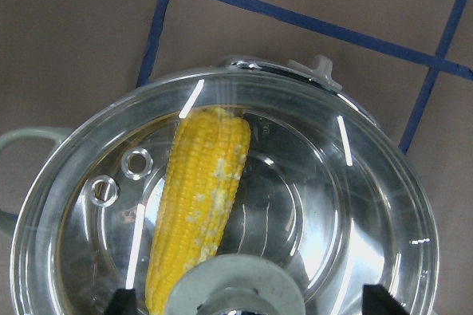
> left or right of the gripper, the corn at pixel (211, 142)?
left
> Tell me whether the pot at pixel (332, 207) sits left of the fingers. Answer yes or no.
no
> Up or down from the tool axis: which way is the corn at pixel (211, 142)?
up
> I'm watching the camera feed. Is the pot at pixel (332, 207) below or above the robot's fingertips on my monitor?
above
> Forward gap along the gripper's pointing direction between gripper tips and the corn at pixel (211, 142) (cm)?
approximately 7.9 centimetres
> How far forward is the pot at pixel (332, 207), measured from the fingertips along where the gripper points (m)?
approximately 0.129 metres
